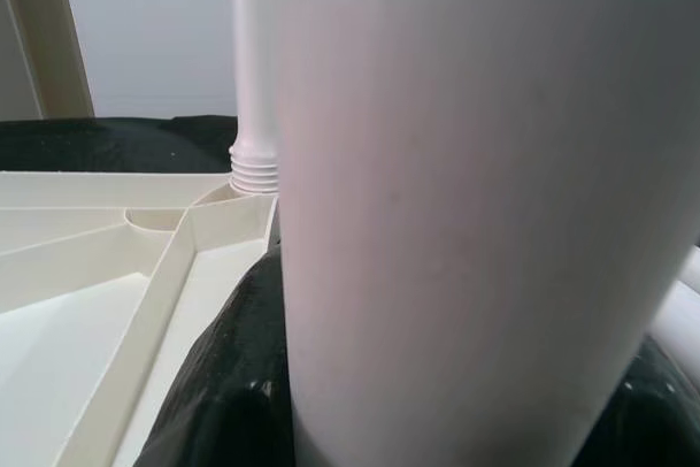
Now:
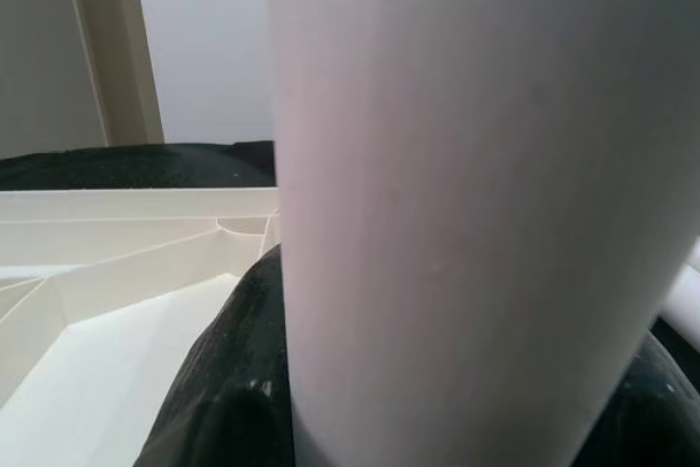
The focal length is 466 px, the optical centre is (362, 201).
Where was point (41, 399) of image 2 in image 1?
out of view
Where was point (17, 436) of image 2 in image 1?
out of view
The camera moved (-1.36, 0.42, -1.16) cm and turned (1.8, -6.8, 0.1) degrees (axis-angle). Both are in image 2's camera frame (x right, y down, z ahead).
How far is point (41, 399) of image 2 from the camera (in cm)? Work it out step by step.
Same point in image 1: out of view, so can't triangulate
Estimated depth ≈ 21.4 cm
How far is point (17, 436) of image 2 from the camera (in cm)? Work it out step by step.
Same point in image 1: out of view, so can't triangulate
Estimated depth ≈ 19.6 cm
